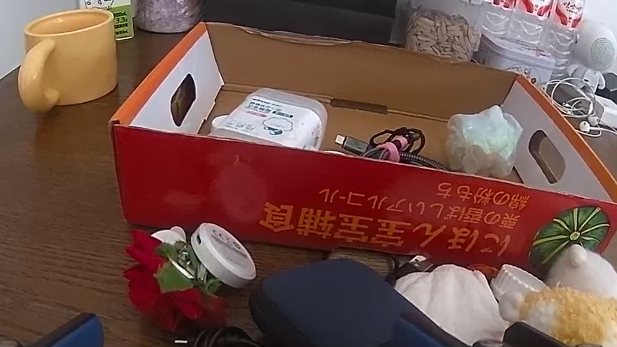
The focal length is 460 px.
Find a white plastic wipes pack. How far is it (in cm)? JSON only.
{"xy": [270, 119], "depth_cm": 31.6}
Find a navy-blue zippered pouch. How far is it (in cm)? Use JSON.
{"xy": [337, 322], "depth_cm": 18.0}
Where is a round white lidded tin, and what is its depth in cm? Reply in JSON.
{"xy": [222, 255], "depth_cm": 23.2}
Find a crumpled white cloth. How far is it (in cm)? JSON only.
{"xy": [446, 295], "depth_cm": 22.5}
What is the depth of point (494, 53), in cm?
52.6
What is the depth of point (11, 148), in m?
0.357
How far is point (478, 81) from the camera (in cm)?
40.6
